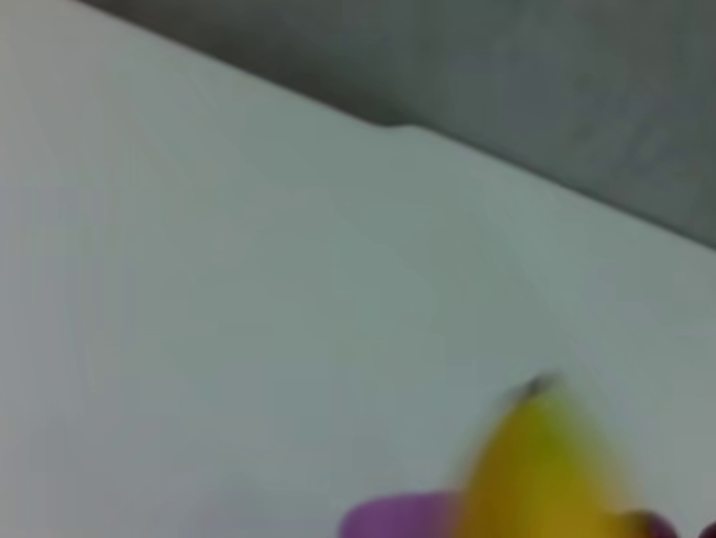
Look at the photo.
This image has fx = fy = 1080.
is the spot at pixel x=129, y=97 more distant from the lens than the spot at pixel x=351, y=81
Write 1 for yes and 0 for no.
0
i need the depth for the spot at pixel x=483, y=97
26.0 inches.
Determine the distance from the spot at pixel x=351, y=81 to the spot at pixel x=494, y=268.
5.9 inches.
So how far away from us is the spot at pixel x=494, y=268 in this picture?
21.4 inches.
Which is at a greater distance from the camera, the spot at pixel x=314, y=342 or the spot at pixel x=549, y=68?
The spot at pixel x=549, y=68.
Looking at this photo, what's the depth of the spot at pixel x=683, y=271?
29.0 inches.
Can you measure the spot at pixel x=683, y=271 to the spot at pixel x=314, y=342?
16.5 inches.
